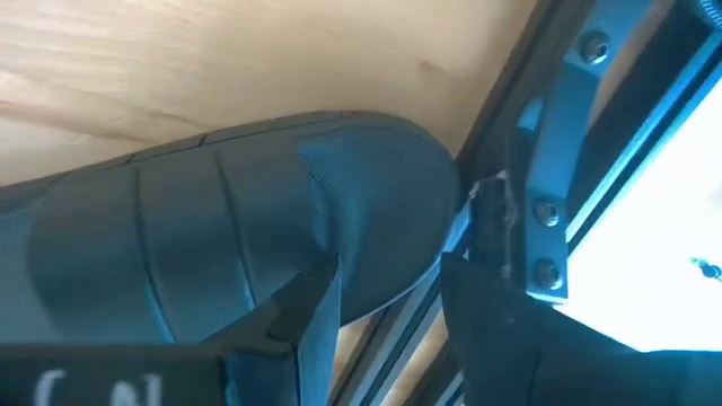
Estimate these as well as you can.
<question>I need the actual distance from the spot at (695, 142) to the black frame rail at (554, 169), not the on-screen one. I need it in inches. Return JSON.</question>
<answer>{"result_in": 4.9}</answer>
<question>What distance separates the black frame rail at (554, 169) from the camera, in inches? Return JSON.</question>
<answer>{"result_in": 5.0}</answer>
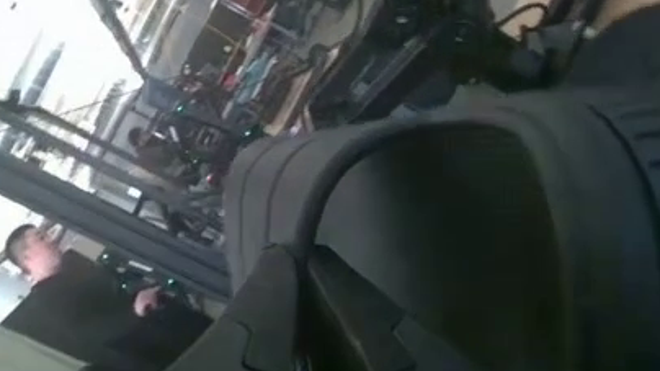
<question>I need the actual distance from the spot at (304, 281) to the spot at (503, 90), not the on-screen one. I need it in inches. Return JSON.</question>
<answer>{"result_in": 23.2}</answer>
<question>What distance separates the spot at (218, 250) from the camera, in inches? Return JSON.</question>
<answer>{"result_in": 21.8}</answer>
